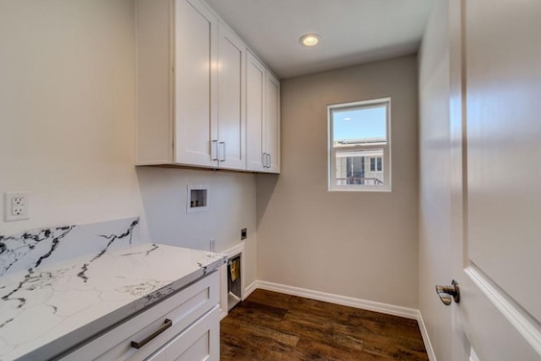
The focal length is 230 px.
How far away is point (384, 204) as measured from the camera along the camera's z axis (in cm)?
226

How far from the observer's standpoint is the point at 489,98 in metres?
0.52

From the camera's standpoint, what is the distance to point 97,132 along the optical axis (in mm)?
1265

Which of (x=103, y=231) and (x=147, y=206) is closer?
(x=103, y=231)

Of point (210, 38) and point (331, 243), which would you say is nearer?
point (210, 38)

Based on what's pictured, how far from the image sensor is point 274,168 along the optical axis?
8.36ft

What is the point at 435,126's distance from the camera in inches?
59.3

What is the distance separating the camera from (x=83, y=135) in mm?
1212

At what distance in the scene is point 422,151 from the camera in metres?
1.91

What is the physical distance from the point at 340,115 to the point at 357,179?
2.32ft

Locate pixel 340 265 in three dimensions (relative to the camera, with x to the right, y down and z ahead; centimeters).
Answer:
(72, 88, 243)

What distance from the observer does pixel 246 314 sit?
2228 millimetres

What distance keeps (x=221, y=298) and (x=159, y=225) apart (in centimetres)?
97

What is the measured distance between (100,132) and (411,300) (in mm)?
2778

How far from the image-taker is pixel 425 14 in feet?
5.41

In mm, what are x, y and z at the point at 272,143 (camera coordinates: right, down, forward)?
(28, -394, 2503)

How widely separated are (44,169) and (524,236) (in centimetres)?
161

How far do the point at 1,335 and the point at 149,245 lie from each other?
83 cm

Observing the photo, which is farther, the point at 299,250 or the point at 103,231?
the point at 299,250

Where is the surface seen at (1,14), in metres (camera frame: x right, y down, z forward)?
(-1.09, -0.67, 0.96)

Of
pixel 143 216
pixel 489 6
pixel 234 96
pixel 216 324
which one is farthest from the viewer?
pixel 234 96

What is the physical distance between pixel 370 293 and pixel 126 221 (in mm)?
2237

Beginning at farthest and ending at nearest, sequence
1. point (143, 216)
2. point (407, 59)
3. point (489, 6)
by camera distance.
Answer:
point (407, 59) → point (143, 216) → point (489, 6)
